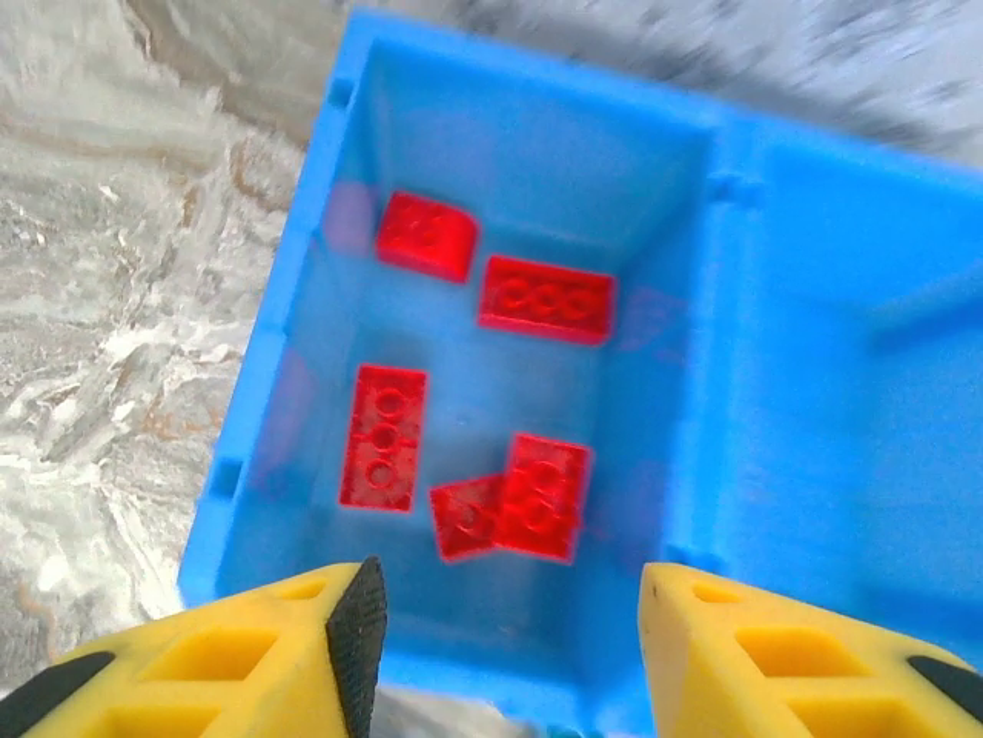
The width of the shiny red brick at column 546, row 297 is 1.4 in.
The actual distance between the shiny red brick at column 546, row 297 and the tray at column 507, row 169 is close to 2.5 in.
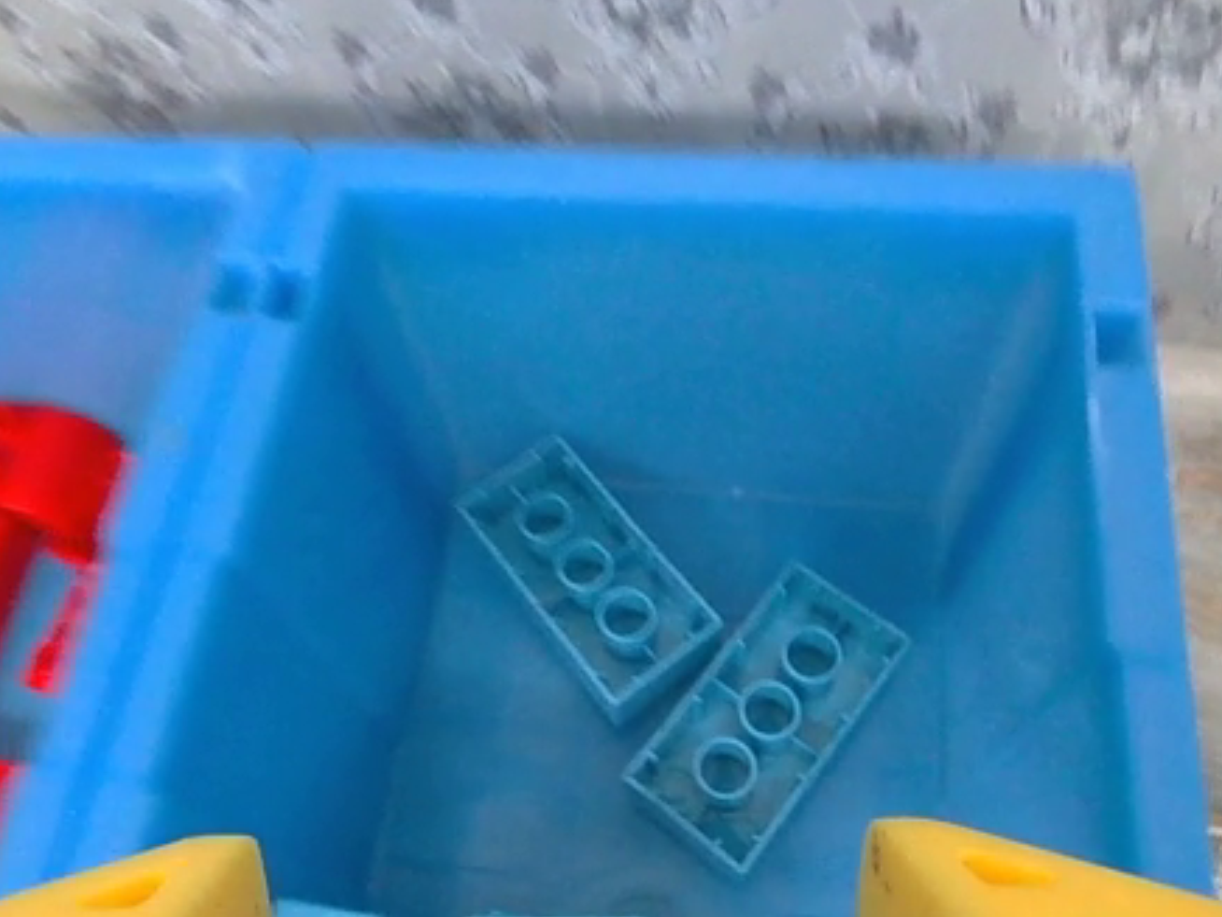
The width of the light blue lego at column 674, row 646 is 1.3 in.
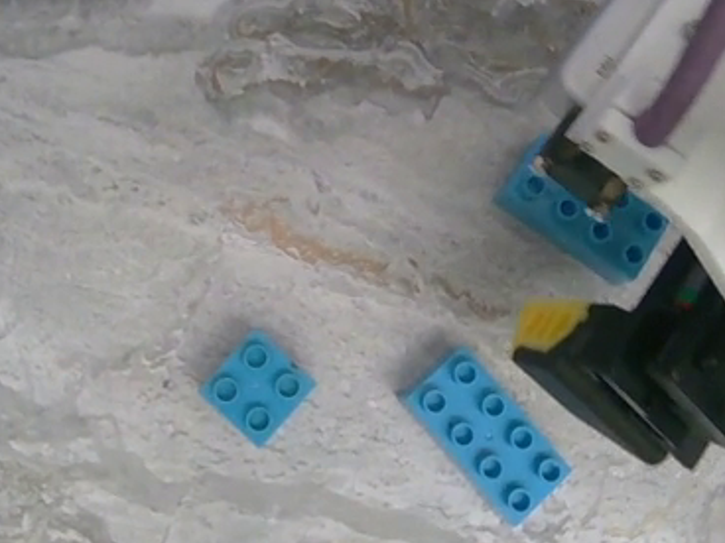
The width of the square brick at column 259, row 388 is 1.2 in.
